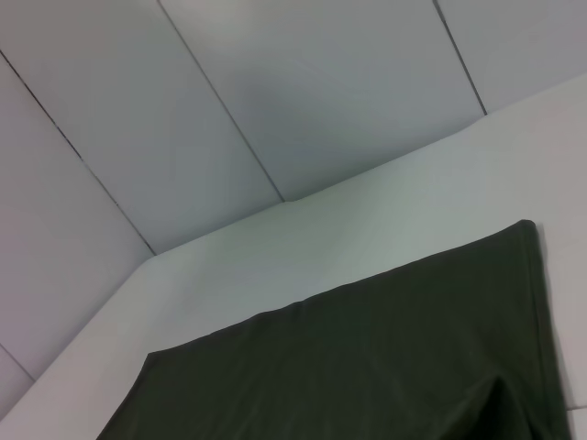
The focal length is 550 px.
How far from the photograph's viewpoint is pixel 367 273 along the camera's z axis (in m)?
0.646

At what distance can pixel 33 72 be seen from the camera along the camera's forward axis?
1.110 metres

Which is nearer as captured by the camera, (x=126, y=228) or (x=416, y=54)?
(x=416, y=54)

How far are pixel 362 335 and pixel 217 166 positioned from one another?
609 millimetres

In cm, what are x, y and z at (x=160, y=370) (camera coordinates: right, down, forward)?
(-18.2, 19.5, 73.4)

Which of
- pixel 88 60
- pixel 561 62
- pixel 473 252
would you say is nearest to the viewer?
pixel 473 252

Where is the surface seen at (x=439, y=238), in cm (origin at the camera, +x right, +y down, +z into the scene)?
(15.8, 1.9, 62.4)

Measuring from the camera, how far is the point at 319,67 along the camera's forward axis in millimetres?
880

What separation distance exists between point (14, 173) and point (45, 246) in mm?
150

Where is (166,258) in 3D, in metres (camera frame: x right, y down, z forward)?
(-0.283, 0.079, 1.191)

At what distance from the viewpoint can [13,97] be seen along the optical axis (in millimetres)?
1116

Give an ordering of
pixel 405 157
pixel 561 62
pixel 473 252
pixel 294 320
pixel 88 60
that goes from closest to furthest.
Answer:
pixel 473 252 → pixel 294 320 → pixel 561 62 → pixel 405 157 → pixel 88 60

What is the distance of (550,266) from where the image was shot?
48.4cm

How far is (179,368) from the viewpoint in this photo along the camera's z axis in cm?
70.8

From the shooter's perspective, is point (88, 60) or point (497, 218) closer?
point (497, 218)

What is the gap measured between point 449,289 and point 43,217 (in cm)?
86.0

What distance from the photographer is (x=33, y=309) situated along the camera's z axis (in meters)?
1.030

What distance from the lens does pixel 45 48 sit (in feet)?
3.494

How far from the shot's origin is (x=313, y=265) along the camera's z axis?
2.454 ft

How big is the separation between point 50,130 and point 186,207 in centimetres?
32.2

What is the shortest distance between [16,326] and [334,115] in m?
0.670

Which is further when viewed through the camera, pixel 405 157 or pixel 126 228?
pixel 126 228

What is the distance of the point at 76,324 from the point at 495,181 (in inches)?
32.67
